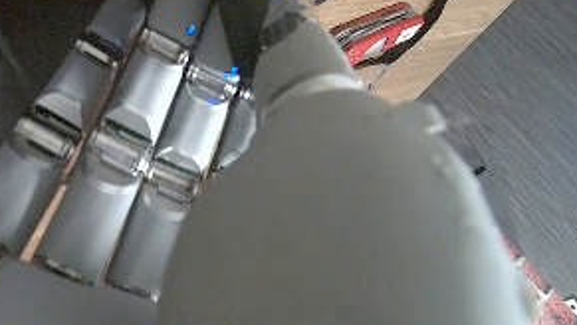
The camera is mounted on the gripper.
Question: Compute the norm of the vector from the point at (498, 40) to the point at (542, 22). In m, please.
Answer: 0.14

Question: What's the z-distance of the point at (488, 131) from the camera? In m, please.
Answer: 2.00

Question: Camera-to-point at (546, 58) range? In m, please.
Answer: 1.84

